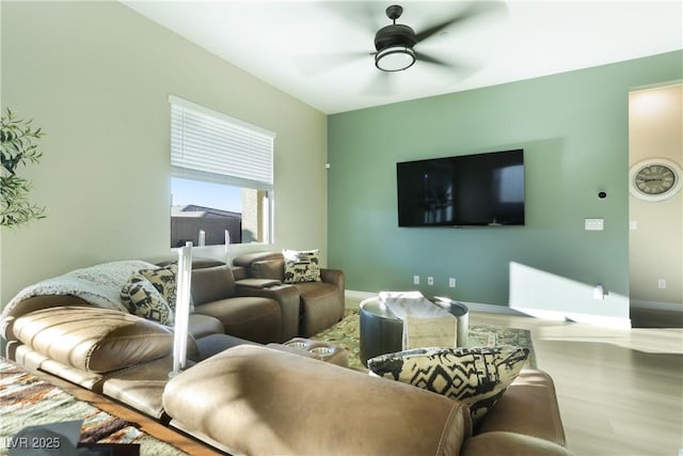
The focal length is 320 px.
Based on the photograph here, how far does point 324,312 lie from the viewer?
3.43 m

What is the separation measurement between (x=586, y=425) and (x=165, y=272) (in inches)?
115

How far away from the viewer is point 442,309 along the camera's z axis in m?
2.63

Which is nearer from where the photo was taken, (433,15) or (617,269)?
(433,15)

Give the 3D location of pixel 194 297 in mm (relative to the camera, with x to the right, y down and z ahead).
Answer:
(-1242, 587, 2682)

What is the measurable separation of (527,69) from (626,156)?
58.3 inches

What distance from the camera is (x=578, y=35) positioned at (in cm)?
311

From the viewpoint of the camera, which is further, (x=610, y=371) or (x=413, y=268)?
(x=413, y=268)

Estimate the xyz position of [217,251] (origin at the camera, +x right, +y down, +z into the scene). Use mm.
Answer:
(-1397, 264, 3559)

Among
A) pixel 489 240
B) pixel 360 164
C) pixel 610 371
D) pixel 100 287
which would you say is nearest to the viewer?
pixel 100 287

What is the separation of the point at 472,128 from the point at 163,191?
152 inches

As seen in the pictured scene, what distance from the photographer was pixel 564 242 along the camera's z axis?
3859mm

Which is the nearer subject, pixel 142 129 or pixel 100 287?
pixel 100 287

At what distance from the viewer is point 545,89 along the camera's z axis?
13.0ft

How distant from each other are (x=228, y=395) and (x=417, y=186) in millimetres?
4229

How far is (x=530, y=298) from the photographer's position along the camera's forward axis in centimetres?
399

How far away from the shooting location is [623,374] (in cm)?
245

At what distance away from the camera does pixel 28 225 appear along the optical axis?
2176 millimetres

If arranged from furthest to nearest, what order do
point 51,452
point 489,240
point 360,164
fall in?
1. point 360,164
2. point 489,240
3. point 51,452

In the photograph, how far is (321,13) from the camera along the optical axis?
2752 millimetres

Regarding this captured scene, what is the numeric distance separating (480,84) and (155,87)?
12.6ft

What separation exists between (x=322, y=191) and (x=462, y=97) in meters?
2.51

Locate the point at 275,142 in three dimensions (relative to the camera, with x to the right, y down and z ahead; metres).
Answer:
(-0.90, -1.17, 4.36)
